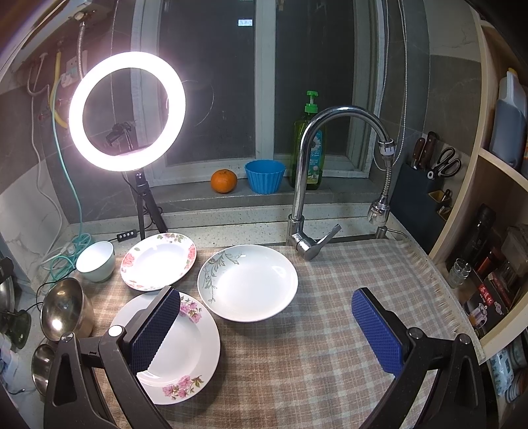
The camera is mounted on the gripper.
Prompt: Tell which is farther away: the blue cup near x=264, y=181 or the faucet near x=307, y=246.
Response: The blue cup.

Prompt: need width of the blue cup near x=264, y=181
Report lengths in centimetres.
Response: 9.2 centimetres.

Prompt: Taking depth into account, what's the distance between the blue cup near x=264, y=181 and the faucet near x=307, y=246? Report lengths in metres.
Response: 0.216 metres.

